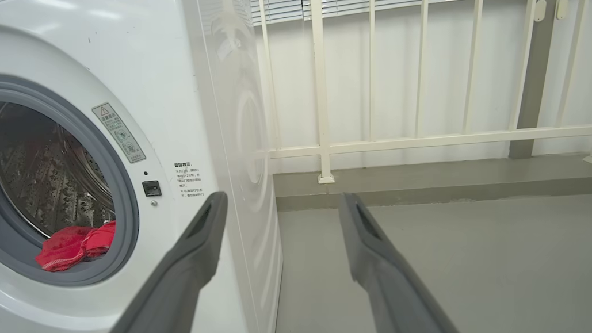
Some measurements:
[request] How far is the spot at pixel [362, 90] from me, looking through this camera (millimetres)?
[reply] roughly 1308 millimetres
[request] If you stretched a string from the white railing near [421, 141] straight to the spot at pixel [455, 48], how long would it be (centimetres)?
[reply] roughly 39.4 centimetres
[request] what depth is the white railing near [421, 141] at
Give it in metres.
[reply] roughly 1.283 metres
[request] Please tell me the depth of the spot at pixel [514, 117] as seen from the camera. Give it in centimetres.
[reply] roughly 124.9 centimetres
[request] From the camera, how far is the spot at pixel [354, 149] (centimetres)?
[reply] roughly 131.7 centimetres
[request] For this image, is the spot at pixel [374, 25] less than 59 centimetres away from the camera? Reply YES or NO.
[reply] NO
